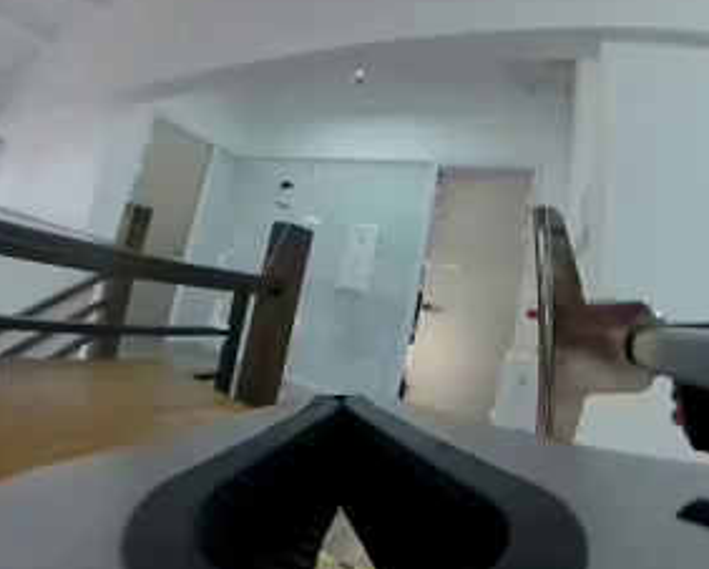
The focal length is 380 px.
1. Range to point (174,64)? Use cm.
Looks like 223.3 cm.
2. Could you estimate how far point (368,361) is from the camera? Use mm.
Somewhere near 3726 mm.
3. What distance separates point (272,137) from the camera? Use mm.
It's 4302 mm away.
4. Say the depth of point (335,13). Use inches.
Estimated at 65.2 in.
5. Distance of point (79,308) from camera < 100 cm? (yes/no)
No
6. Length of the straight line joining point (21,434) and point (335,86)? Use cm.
It comes to 432.6 cm.
